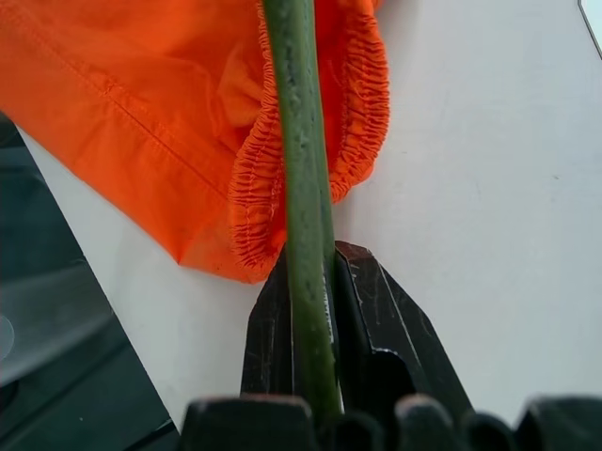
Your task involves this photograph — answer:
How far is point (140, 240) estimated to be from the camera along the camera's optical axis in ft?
0.688

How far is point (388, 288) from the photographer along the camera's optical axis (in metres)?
0.068

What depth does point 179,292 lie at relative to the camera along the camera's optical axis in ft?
0.690

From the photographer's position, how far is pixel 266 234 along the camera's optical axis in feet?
0.399

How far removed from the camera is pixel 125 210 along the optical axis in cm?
20.2

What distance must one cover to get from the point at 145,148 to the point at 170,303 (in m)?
0.086

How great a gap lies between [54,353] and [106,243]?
9.39 inches

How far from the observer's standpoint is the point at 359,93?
111 mm

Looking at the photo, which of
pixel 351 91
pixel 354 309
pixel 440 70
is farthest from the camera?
pixel 440 70

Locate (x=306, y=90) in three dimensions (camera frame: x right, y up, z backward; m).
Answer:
(0.002, 0.023, -0.065)

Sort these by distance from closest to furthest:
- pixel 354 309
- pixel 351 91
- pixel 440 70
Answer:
pixel 354 309
pixel 351 91
pixel 440 70

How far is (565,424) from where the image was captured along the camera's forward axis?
0.047 meters

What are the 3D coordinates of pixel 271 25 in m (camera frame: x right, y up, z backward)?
(-0.004, 0.034, -0.062)

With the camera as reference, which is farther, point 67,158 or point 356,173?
point 67,158

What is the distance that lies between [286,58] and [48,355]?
0.410 meters

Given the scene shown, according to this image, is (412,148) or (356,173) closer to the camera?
(356,173)

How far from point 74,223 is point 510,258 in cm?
23.4

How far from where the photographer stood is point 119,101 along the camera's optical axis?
0.194m

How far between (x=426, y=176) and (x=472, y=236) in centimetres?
3.8

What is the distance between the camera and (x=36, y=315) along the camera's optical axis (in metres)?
0.350

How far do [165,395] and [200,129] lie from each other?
14.8 cm

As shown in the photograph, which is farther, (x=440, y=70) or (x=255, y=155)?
(x=440, y=70)

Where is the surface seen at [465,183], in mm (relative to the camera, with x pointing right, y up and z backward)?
(86, 21, -187)
